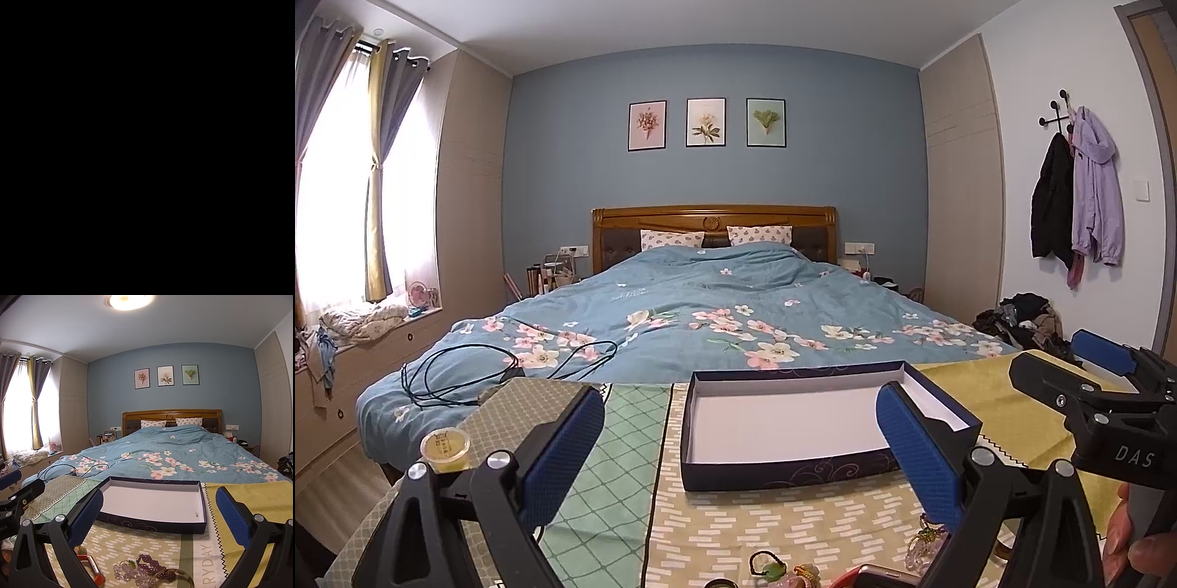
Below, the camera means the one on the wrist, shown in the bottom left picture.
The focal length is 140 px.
Q: How far apart are the spot at pixel (56, 383) and the spot at pixel (183, 333) in real space, point to point? Round it. Use a full sentence.
A: The spot at pixel (183, 333) lies at a distance from the spot at pixel (56, 383) of about 8 feet.
Q: How far does the camera sit from the spot at pixel (86, 427)? Round it. Use a full sentence.
A: The camera sees the spot at pixel (86, 427) at a depth of 10 feet.
Q: Give an estimate of the distance between the spot at pixel (86, 427) and the spot at pixel (184, 420). Round it. Use a full sentence.
A: The distance from the spot at pixel (86, 427) to the spot at pixel (184, 420) is 7 feet.
Q: Is the spot at pixel (233, 382) less than 3 feet out from the lens?
A: No.
